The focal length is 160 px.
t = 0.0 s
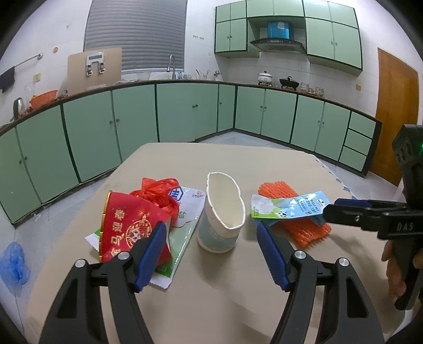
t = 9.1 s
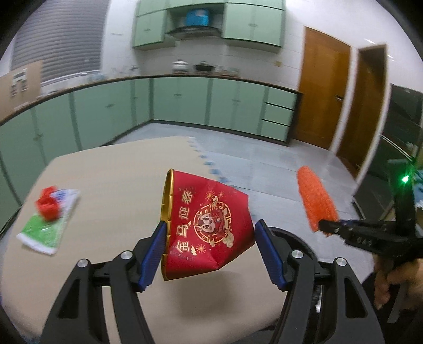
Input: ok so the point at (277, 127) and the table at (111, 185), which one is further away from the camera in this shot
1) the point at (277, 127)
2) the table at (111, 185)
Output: 1
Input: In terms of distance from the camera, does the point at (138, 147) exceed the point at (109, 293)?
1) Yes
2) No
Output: 1
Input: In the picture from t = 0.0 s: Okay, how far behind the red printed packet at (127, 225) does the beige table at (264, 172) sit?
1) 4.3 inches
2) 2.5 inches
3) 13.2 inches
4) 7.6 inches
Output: 4
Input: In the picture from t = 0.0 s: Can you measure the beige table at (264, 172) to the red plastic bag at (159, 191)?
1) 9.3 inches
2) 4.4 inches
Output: 1
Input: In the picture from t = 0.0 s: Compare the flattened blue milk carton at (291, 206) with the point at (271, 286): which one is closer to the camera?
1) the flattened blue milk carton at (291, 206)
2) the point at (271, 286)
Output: 2
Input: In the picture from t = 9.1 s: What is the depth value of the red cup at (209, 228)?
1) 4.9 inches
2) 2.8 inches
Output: 1
